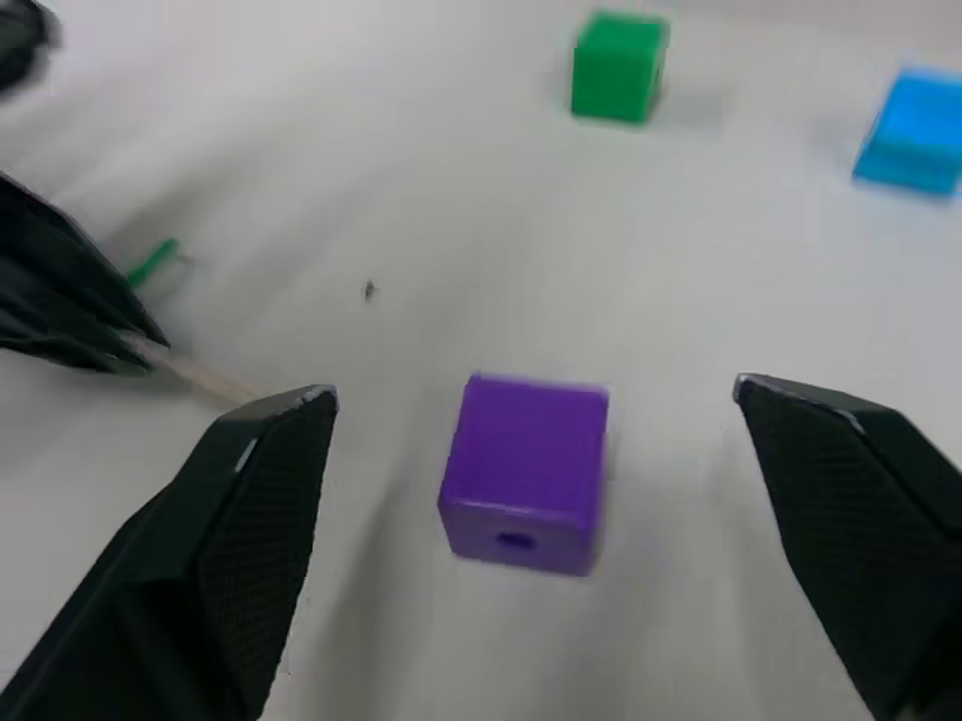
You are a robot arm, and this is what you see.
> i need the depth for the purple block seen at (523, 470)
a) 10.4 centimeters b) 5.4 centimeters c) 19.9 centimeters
a)
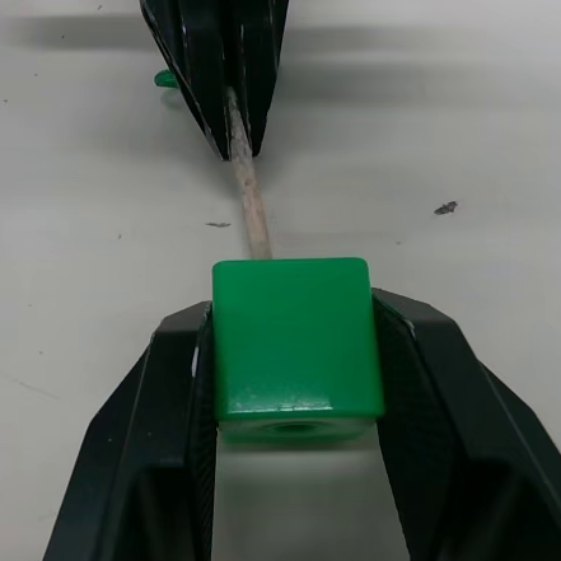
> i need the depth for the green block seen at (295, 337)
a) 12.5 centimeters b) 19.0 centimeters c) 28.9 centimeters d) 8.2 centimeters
d)
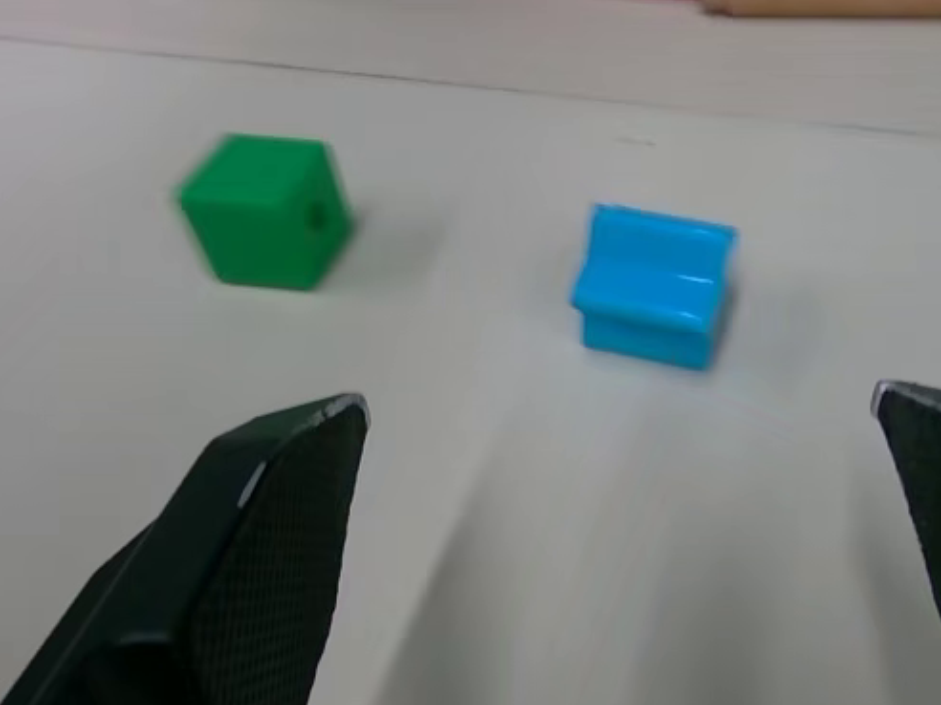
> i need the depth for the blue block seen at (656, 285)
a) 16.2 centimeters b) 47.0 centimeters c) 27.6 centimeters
a)
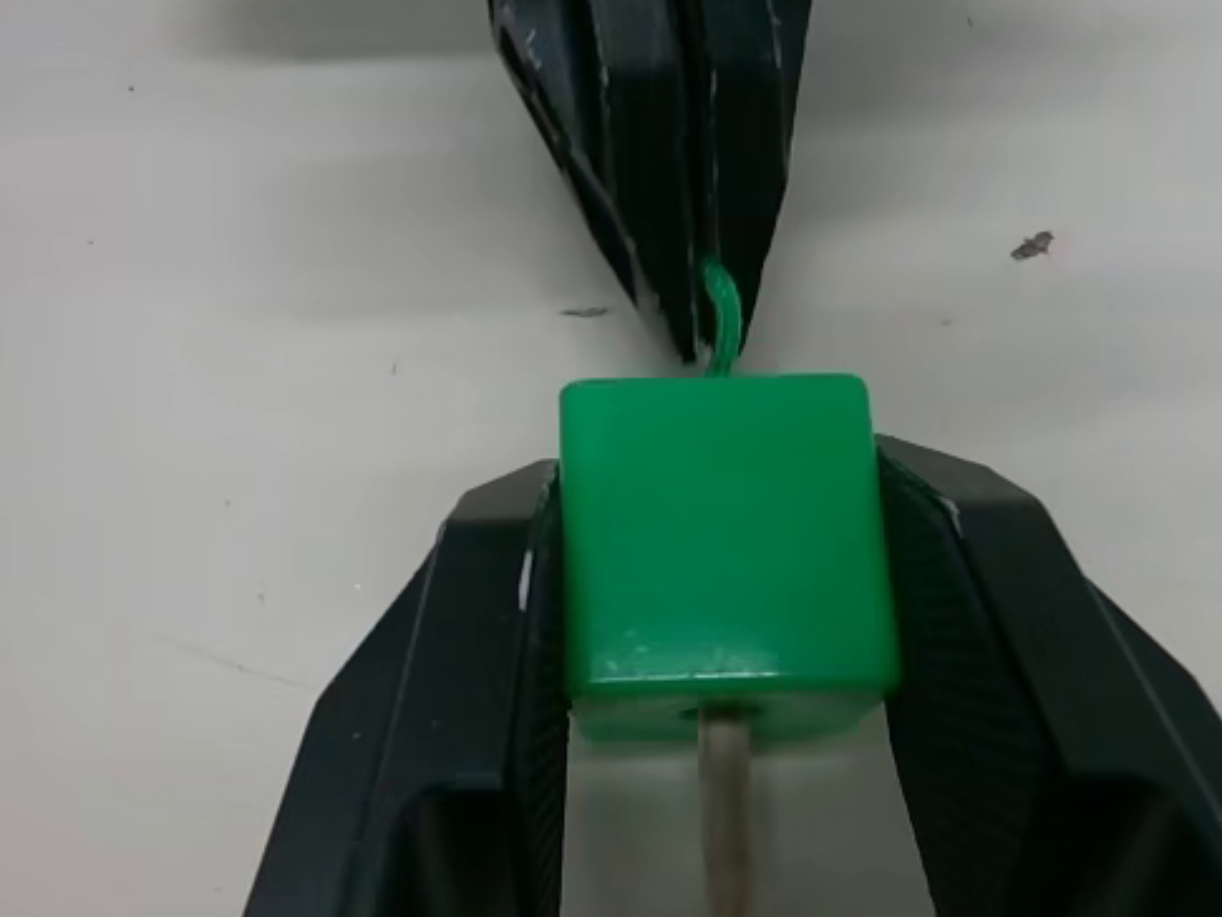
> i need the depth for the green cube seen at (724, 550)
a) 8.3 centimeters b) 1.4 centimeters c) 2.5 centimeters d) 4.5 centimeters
a)
